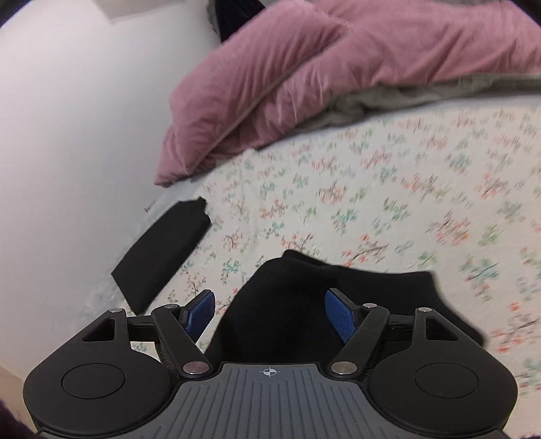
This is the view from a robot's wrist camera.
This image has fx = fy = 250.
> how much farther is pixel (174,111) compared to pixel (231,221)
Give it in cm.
23 centimeters.
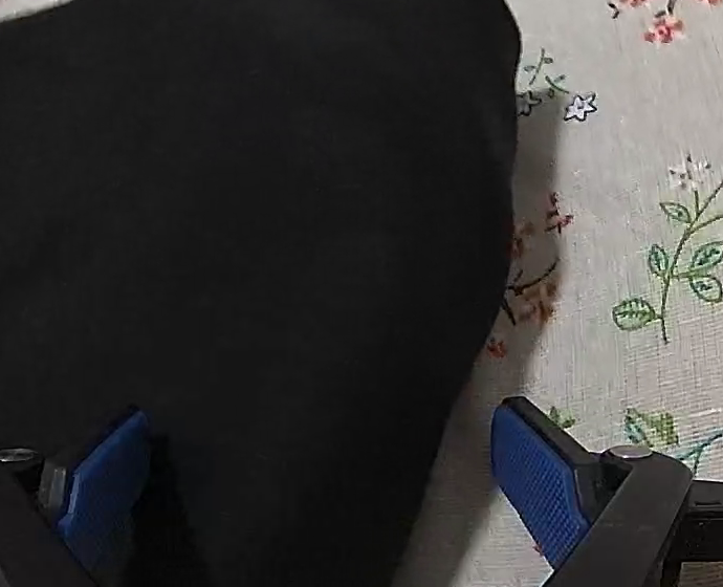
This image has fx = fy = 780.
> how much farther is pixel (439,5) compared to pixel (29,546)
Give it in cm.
8 centimeters.
